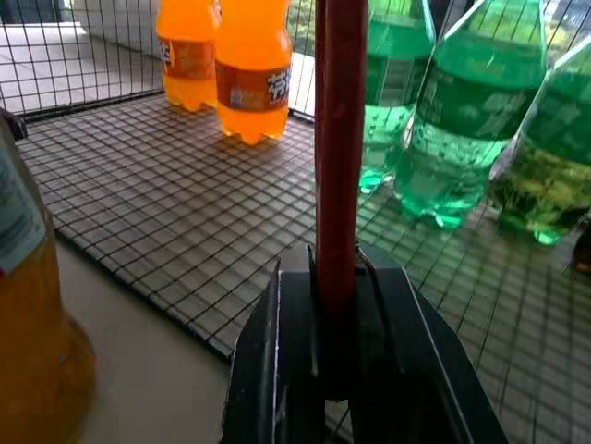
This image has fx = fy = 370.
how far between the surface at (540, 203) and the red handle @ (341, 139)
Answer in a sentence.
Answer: The surface at (540, 203) and the red handle @ (341, 139) sit about 24 centimetres from each other.
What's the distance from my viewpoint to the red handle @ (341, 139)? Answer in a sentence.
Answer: In camera coordinates, the red handle @ (341, 139) has a depth of 6 centimetres.
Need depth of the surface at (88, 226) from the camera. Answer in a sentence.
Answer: Seen from the camera, the surface at (88, 226) lies at a depth of 22 centimetres.
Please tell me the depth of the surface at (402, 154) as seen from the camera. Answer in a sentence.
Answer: Along the camera's viewing axis, the surface at (402, 154) is 26 centimetres out.
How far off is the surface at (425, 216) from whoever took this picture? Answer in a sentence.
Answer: Relative to the camera, the surface at (425, 216) sits at a depth of 26 centimetres.
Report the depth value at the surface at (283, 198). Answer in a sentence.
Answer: The camera is separated from the surface at (283, 198) by 28 centimetres.
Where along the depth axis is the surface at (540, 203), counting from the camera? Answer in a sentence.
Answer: The depth at the surface at (540, 203) is 24 centimetres.
